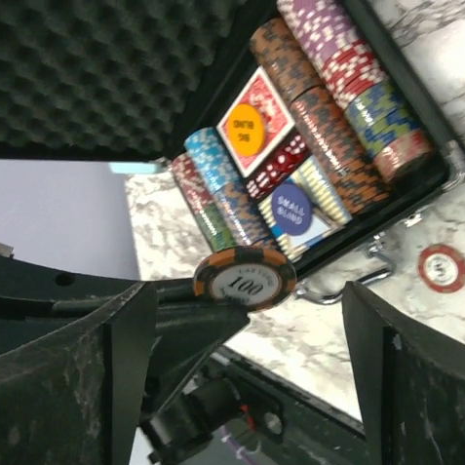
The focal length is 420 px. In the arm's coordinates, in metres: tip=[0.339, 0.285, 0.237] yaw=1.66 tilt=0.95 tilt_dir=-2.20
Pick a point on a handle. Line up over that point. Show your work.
Handle: pixel (374, 248)
Spot straight below the gripper: (283, 277)
Error right in the picture ≈ -0.071 m (measured in the arm's xy plane; from this camera angle, the point appears right of the landing spot)
Error up in the picture ≈ -0.049 m (measured in the arm's xy plane; from this camera angle, the point appears above the landing spot)
Picture right, in the arm's axes = (cos(yaw), sin(yaw)) = (cos(1.66), sin(1.66)) = (-0.089, 0.996)
Picture up, in the arm's axes = (-sin(yaw), cos(yaw)) = (-0.996, -0.089)
Move = error right × picture right + error up × picture up = -0.071 × (-0.089, 0.996) + (-0.049) × (-0.996, -0.089) = (0.055, -0.066) m
Target = tip + move = (0.339, 0.285) + (0.055, -0.066) = (0.394, 0.219) m
Length of the move = √(0.055² + (-0.066)²) = 0.086 m
Lined up before the move (within 0.02 m)? 0.086 ≥ 0.02, so no
